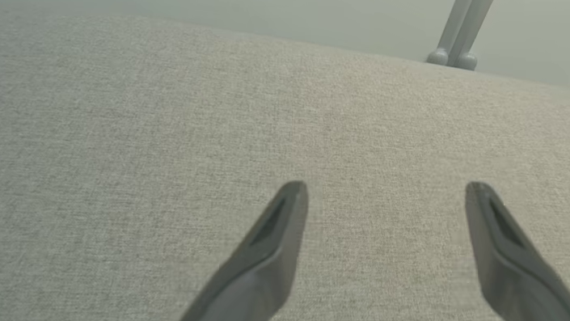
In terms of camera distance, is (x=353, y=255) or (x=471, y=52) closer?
(x=353, y=255)

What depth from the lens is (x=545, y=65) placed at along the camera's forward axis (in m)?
0.706

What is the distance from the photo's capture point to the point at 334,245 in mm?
211

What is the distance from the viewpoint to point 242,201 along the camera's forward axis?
8.99 inches

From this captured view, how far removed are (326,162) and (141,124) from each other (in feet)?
0.382

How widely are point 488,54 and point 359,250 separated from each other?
663 millimetres

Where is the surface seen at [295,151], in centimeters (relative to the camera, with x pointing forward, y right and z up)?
(26.0, 0.8, 0.6)

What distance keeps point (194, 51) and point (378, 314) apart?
0.254 m

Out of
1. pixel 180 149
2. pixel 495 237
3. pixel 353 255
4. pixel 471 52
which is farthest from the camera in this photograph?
pixel 471 52

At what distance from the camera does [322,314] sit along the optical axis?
184 mm

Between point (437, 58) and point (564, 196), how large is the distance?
513 mm

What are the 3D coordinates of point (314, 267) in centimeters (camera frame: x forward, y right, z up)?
(20.1, 1.5, -5.5)

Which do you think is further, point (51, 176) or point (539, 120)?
point (539, 120)

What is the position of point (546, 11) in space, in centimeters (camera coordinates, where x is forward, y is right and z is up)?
(63.3, 47.2, 27.6)

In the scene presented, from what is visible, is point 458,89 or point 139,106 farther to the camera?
point 458,89

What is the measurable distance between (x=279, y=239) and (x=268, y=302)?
13 millimetres

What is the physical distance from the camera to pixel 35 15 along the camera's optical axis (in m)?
0.364

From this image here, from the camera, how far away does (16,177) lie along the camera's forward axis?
0.762 ft

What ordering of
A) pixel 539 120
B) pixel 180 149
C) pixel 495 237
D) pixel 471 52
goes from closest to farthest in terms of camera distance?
pixel 495 237, pixel 180 149, pixel 539 120, pixel 471 52

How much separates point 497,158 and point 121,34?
314 mm

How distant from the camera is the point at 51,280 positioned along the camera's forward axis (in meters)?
0.192

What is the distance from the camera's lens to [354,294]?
0.191 metres

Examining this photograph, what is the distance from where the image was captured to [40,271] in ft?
0.641
